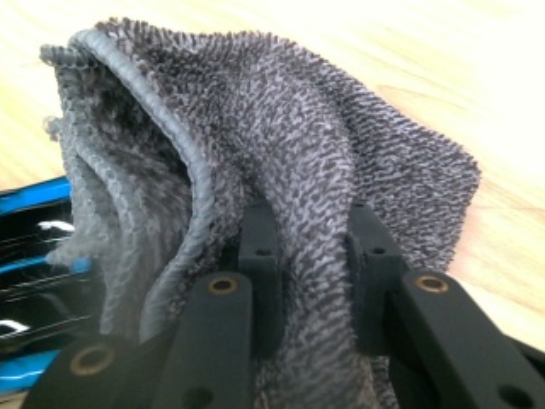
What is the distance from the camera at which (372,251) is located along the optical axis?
0.074 m

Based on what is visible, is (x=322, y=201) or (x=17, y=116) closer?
(x=322, y=201)

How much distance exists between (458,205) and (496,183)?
0.047 meters

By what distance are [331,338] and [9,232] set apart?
9.7cm

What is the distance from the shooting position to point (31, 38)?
17.2 centimetres

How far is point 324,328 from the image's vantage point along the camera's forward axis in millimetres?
73

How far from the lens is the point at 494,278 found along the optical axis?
13.1 centimetres

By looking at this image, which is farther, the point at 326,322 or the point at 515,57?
the point at 515,57

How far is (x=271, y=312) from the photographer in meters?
0.072

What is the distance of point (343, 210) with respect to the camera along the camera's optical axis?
0.084 metres

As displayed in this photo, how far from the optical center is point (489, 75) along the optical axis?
0.158 metres

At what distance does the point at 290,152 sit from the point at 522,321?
4.04 inches

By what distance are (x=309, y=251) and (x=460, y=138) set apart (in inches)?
4.06

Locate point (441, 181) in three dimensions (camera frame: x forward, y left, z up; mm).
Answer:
(110, -50, 7)

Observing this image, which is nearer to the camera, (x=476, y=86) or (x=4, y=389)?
(x=4, y=389)

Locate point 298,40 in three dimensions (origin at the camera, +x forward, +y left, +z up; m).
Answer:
(0.167, -0.012, 0.074)

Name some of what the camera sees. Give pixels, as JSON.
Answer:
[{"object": "grey cloth", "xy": [295, 145]}]

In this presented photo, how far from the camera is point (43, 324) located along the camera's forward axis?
0.332ft
